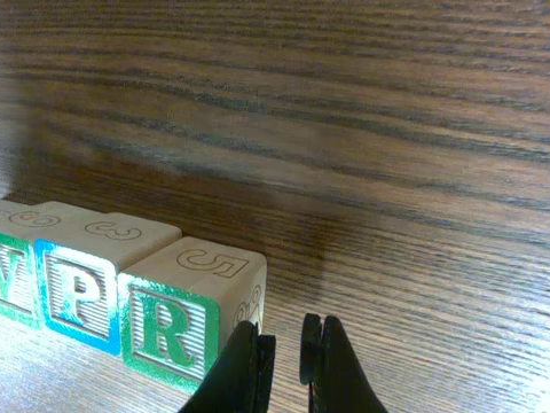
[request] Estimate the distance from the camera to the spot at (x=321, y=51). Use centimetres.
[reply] Approximately 9.4 centimeters
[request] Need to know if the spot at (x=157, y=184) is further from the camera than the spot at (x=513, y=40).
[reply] Yes
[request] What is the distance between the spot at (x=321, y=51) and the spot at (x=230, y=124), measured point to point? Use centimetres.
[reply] Approximately 3.2 centimeters
